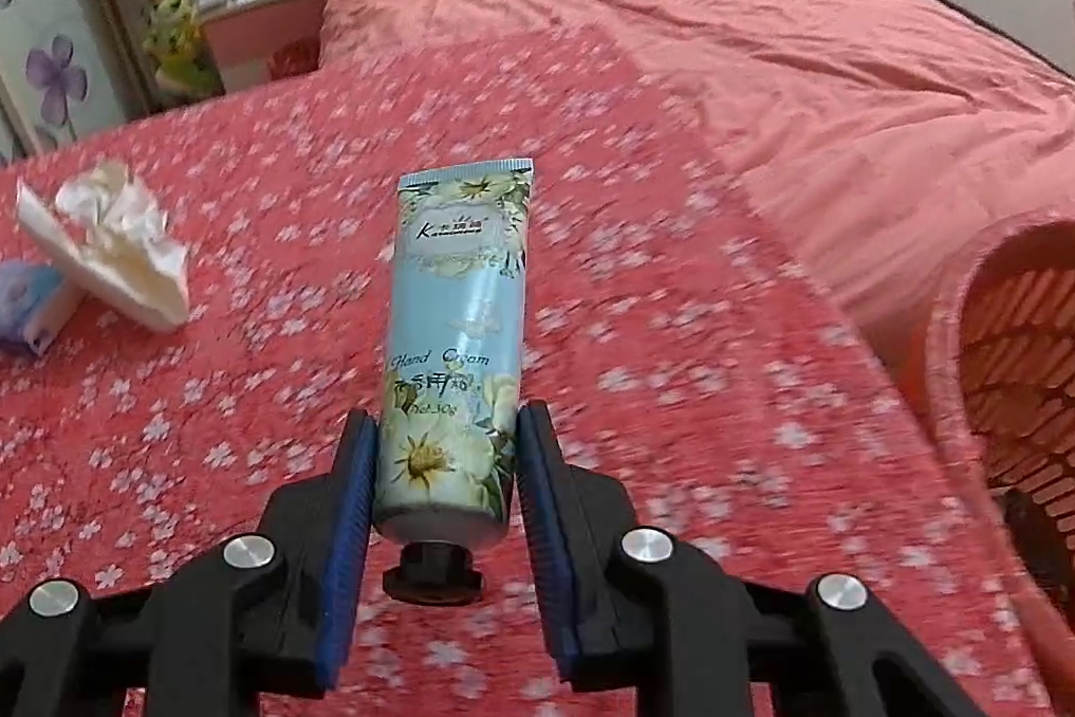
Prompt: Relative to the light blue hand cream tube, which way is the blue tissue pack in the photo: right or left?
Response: left

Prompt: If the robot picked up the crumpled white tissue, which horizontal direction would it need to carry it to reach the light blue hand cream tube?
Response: right

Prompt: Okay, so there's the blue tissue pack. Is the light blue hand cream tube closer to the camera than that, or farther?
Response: closer

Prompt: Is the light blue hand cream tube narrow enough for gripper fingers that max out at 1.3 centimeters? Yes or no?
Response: no

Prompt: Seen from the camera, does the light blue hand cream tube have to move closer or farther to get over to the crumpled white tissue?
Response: farther

